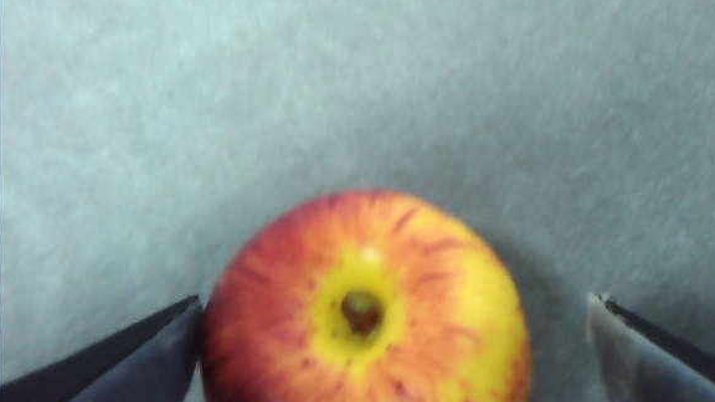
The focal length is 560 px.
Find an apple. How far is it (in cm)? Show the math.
Position in the image: (364, 338)
Endpoints: (201, 358), (526, 332)
Size in pixels = √((526 − 201)² + (358 − 332)²) = 326 px
Physical size ≈ 6.8 cm
Distance from the camera = focal length × physical size / size in pixels = 560 × 6.8 / 326 = 11.7 cm
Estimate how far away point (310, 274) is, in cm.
11.5
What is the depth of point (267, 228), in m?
0.129
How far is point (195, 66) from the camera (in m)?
0.214
